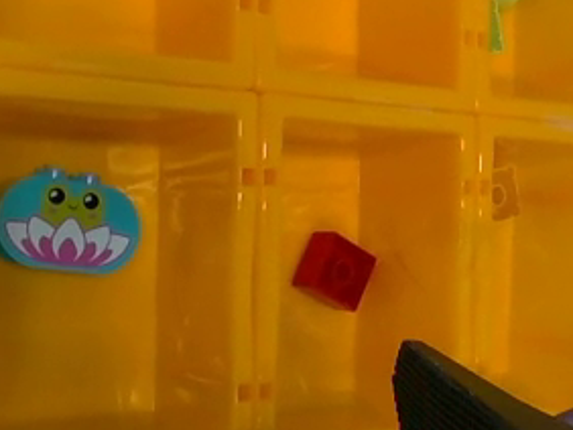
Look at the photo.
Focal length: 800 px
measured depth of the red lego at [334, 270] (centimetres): 41.2
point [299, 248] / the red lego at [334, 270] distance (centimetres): 2.3
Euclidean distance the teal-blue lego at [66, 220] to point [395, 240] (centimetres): 17.4
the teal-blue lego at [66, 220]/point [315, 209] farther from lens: point [315, 209]
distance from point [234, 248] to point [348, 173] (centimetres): 13.9
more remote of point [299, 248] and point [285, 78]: point [299, 248]
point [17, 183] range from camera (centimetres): 31.4
